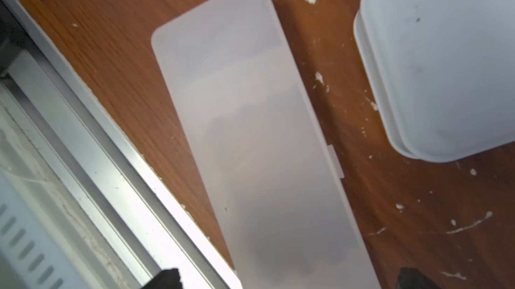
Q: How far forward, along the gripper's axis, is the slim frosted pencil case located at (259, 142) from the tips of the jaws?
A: 6.3 cm.
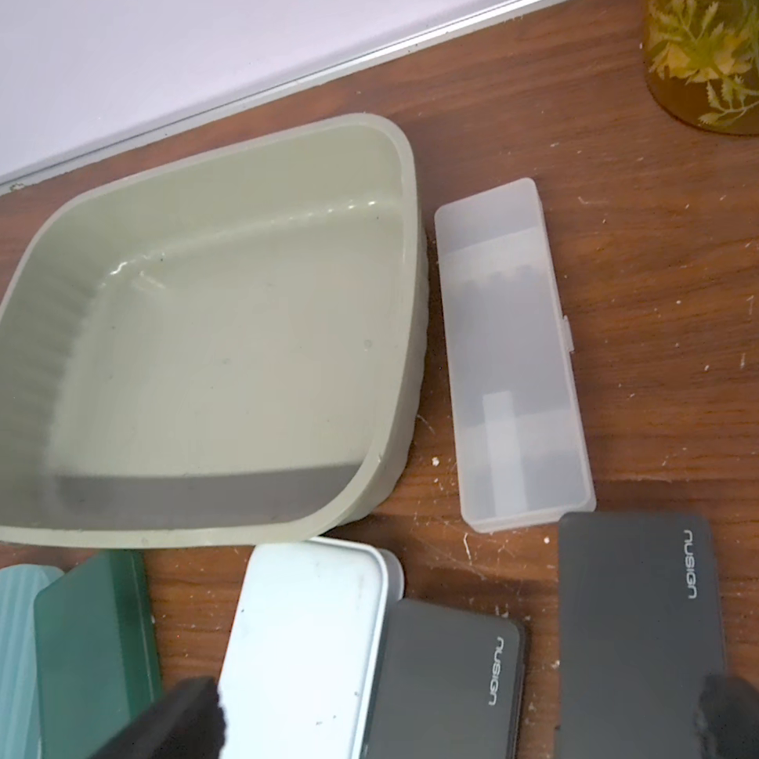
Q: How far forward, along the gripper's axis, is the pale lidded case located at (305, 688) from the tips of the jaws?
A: 11.9 cm.
